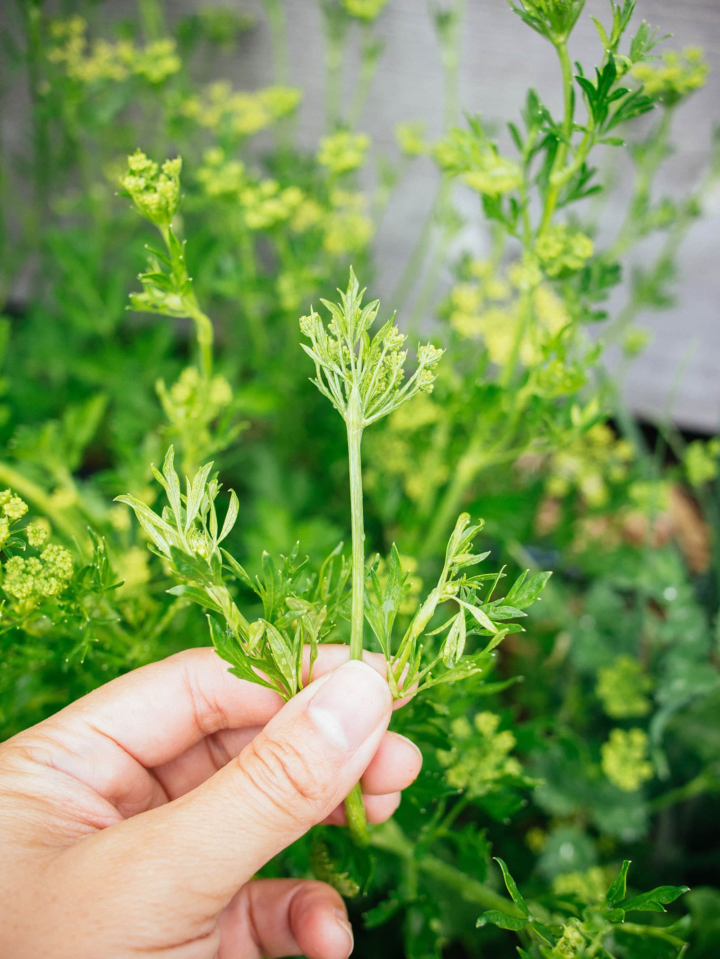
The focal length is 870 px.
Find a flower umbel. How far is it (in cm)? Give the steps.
Position in the image: (363, 359)
Edges: (313, 311), (403, 401)
Size in the image = sqrt((403 - 313)^2 + (401 - 311)^2) = 127 px
Physical size ≈ 2.9 cm
Distance = focal length * physical size / size in the image = 870 * 2.9 / 127 = 19.9 cm
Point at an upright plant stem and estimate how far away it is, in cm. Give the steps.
Position in the image: (356, 586)
Edges: (356, 386), (360, 843)
Size in the image = sqrt((360 - 356)^2 + (843 - 386)^2) = 457 px
Physical size ≈ 10.3 cm
Distance = focal length * physical size / size in the image = 870 * 10.3 / 457 = 19.6 cm
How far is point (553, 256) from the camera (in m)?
0.256
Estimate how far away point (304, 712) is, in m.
0.208
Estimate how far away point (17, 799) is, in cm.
21.2
